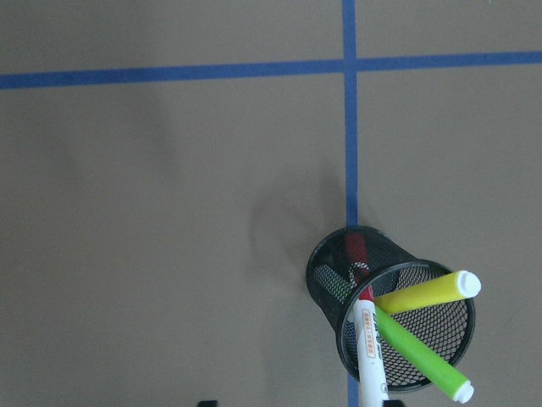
(1) How much distance lies between the spot at [39, 128] and the spot at [395, 368], point to point?
Options: 20.1 cm | 29.7 cm | 9.2 cm | 13.6 cm
Solution: 29.7 cm
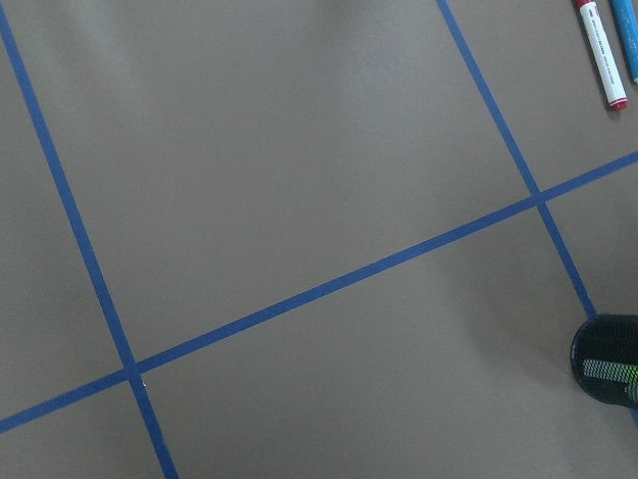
(2) How much distance lies between the spot at [77, 66] and the spot at [96, 289], point to point?
Options: 12.9 cm | 8.2 cm | 20.3 cm
Solution: 20.3 cm
